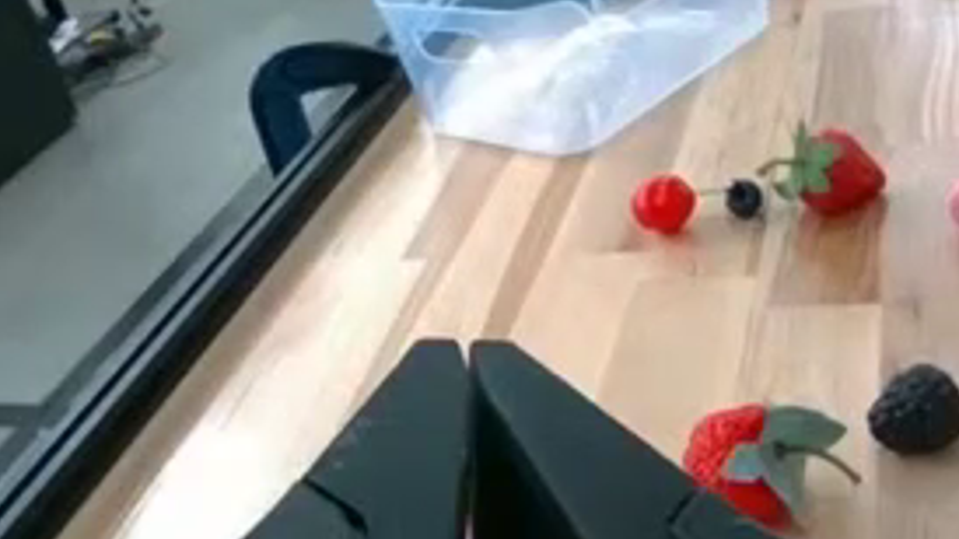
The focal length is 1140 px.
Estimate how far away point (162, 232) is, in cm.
281.3
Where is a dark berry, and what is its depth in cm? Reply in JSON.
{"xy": [918, 418], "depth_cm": 30.9}
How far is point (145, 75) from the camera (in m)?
4.109
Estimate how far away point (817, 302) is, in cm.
38.8
